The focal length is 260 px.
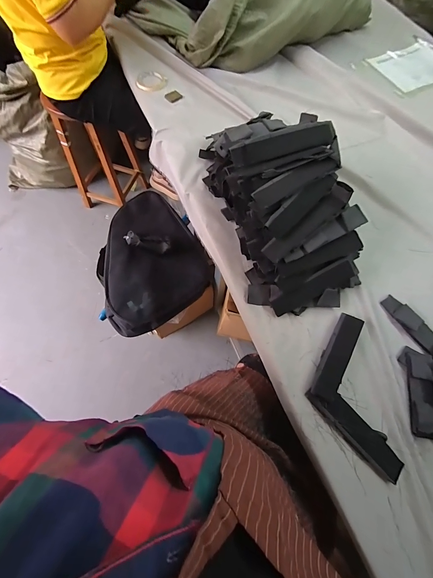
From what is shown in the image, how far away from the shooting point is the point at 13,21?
0.762m

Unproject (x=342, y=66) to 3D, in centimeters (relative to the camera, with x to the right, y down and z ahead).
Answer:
(46.1, -81.1, 96.0)

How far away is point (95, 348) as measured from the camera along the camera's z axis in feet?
4.146

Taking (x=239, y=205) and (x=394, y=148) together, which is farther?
(x=394, y=148)

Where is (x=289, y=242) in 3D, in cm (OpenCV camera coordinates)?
(14.6, -9.3, 52.8)

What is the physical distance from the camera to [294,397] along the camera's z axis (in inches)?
20.21

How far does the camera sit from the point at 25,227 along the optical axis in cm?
151.3

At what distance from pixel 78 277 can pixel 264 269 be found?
1160 millimetres

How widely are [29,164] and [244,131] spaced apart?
136.2cm

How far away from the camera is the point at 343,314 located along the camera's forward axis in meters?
0.577

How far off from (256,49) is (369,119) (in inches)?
17.07

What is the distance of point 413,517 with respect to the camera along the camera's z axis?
1.492 feet

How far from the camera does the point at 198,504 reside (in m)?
0.200

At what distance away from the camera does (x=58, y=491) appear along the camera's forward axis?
159 mm

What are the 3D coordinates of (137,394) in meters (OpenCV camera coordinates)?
(-0.378, 0.505, 1.256)

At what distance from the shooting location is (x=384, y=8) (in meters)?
1.080

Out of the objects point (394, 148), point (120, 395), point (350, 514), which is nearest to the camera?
point (350, 514)

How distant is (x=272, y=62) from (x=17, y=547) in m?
1.275

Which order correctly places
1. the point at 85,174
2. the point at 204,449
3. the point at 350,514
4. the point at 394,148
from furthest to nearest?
the point at 85,174
the point at 394,148
the point at 350,514
the point at 204,449

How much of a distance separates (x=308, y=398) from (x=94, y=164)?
1489 mm

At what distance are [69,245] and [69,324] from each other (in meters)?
0.484

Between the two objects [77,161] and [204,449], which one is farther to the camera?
[77,161]

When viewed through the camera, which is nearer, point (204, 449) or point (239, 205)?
point (204, 449)
